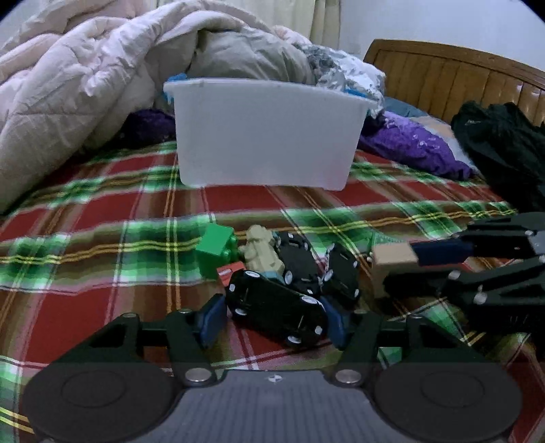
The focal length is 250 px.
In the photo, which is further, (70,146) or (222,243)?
(70,146)

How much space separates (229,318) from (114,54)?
1.689 feet

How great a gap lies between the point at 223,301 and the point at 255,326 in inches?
1.25

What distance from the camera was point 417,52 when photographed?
0.975 meters

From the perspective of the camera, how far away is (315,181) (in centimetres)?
34.5

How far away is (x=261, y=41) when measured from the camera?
469 mm

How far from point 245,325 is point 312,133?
24.6cm

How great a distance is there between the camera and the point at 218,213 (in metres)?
0.268

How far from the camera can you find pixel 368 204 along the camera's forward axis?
31.6 centimetres

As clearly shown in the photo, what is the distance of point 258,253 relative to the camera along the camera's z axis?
0.189m

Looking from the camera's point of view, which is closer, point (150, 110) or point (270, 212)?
point (270, 212)

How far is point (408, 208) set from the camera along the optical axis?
0.318 metres

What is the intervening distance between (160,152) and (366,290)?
0.436 m

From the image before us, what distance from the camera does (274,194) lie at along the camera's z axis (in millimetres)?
320

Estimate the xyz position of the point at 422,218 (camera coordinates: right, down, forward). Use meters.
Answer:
(0.203, -0.029, 0.299)

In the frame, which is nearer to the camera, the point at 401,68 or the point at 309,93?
the point at 309,93

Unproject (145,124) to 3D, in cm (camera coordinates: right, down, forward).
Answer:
(-27.1, -24.6, 45.1)

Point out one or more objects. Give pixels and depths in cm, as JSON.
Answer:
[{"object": "plaid bedspread", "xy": [102, 258], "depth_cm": 19.5}, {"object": "black toy car", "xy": [276, 306], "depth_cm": 14.2}, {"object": "pale quilt", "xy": [85, 85], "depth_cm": 28.8}, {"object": "green brick", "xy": [216, 246], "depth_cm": 18.2}, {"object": "wooden headboard", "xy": [442, 71], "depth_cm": 86.0}, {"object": "block", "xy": [391, 258], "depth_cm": 15.4}]
